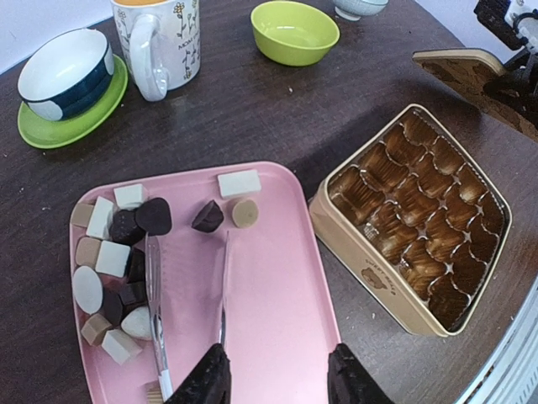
tool tip to the pink tray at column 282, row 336, distance please
Roughly is fine. Don't use digits.
fourteen centimetres
